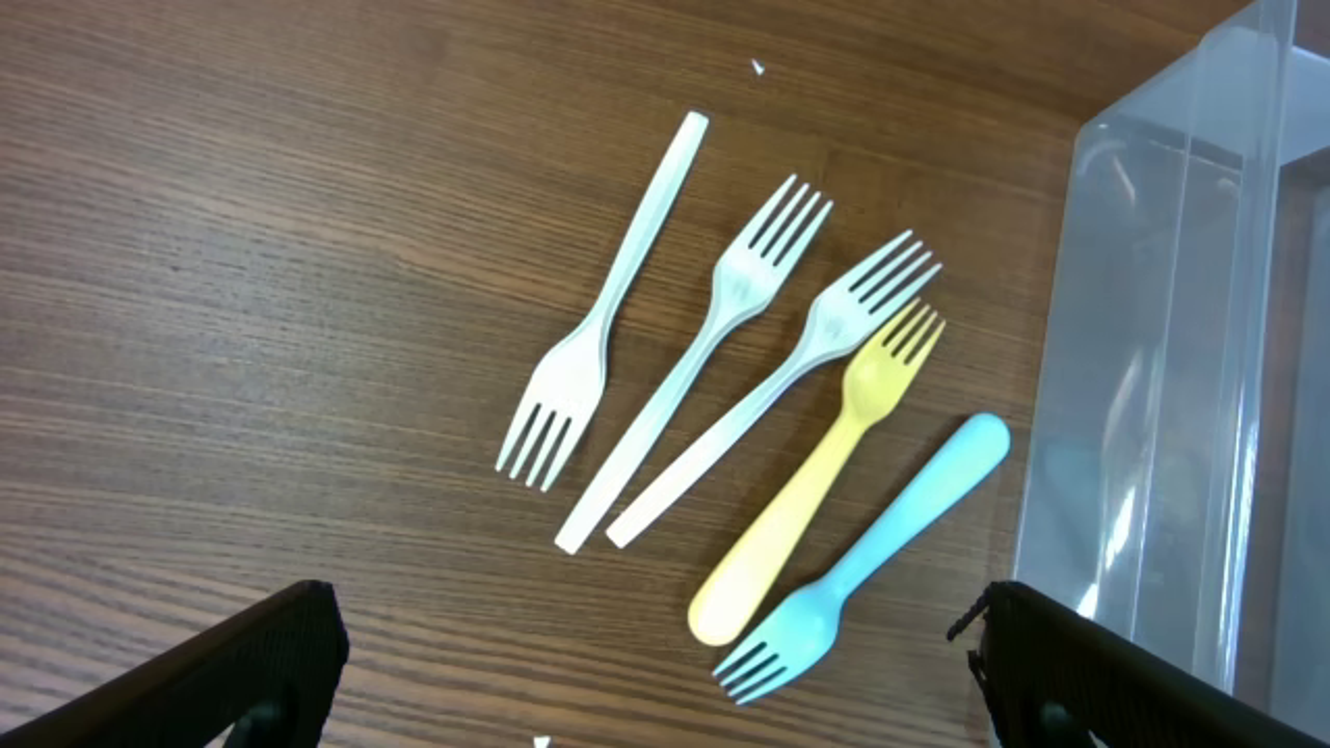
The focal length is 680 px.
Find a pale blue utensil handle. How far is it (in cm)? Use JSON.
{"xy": [971, 453], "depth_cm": 27.6}
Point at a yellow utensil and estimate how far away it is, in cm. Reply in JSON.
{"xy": [888, 360], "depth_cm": 27.8}
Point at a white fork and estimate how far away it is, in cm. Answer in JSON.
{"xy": [755, 266], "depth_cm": 27.4}
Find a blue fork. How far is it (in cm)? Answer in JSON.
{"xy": [792, 636], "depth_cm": 24.9}
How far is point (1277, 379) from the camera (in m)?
0.32
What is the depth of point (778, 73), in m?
0.29
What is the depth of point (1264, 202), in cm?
21.1
